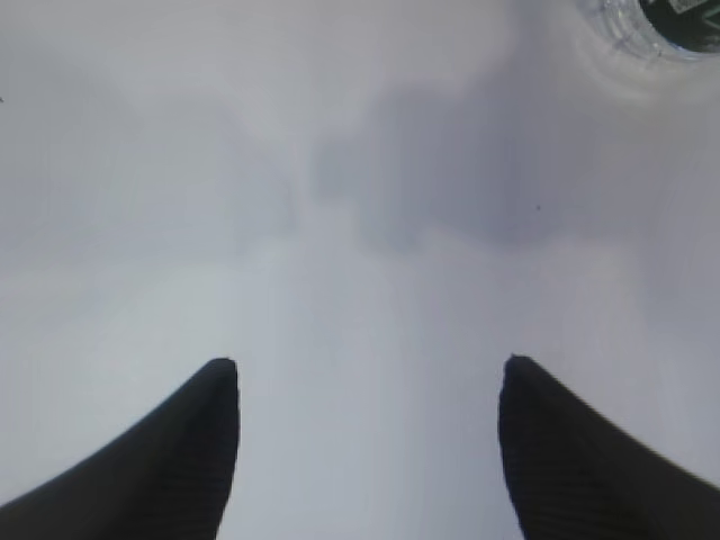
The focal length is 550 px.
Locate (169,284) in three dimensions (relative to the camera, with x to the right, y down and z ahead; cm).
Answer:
(-7.8, 1.3, 22.7)

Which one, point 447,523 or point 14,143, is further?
point 447,523

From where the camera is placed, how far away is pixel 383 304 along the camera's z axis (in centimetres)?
23.4

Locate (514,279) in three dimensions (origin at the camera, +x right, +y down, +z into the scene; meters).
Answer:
(0.066, 0.012, 0.237)

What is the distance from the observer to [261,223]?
0.744 ft

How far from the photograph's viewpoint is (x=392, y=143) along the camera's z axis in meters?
0.226

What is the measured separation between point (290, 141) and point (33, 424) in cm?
15.8

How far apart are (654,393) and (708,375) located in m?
0.026

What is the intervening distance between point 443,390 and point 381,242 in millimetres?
71

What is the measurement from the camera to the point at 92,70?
0.215 m

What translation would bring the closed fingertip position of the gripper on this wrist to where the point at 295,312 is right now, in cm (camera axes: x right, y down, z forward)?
(-3.0, -0.6, 11.2)

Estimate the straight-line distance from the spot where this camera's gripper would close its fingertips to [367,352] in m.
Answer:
0.117

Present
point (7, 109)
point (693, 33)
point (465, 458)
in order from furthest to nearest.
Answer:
point (465, 458) > point (7, 109) > point (693, 33)

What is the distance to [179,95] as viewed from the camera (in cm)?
21.8

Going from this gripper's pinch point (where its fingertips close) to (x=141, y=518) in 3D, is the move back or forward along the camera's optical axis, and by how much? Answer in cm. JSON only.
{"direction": "back", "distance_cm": 5.0}

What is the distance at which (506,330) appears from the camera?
23.9cm

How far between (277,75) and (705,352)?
0.219m

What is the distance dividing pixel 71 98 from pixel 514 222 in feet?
0.602

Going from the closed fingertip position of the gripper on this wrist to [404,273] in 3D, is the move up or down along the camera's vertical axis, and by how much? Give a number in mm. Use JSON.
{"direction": "up", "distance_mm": 22}

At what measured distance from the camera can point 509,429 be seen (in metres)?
0.113

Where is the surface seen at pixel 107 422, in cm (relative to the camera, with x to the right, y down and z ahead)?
(-10.5, 7.1, 23.3)

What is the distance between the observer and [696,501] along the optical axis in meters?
0.069

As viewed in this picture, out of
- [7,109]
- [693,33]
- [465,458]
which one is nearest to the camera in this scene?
[693,33]

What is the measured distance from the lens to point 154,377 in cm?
23.2

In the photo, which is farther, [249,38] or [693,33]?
[249,38]

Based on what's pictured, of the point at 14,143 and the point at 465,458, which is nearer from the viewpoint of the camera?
the point at 14,143

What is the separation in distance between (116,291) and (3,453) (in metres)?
0.083
